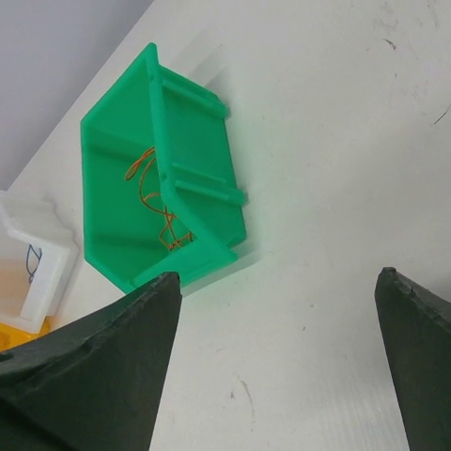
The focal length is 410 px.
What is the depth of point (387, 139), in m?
0.265
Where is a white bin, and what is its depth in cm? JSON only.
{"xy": [19, 223], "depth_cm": 49.1}
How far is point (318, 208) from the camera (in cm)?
29.2
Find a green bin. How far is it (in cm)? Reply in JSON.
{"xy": [157, 112], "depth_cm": 29.7}
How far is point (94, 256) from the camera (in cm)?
33.4
